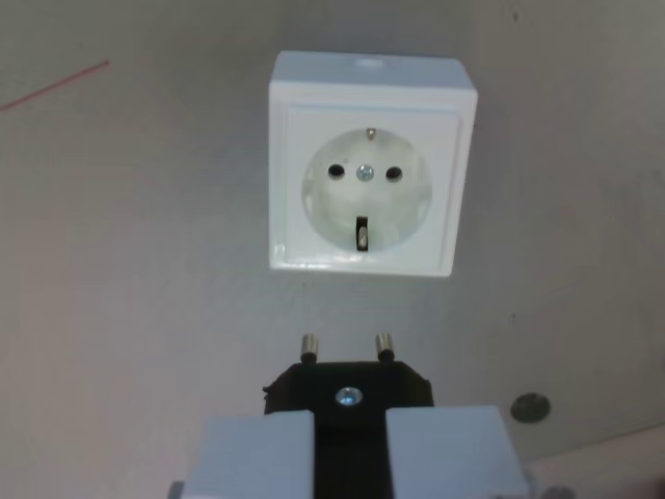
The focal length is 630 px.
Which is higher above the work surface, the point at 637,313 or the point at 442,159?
The point at 442,159 is higher.
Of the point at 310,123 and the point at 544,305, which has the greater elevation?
The point at 310,123 is higher.
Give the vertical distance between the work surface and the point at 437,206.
It's 2 inches up.
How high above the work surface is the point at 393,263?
It's 2 inches up.
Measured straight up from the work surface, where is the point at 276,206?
Its height is 2 inches.
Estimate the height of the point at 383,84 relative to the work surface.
Its height is 2 inches.
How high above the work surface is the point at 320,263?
Its height is 2 inches.
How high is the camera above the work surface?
It's 9 inches up.
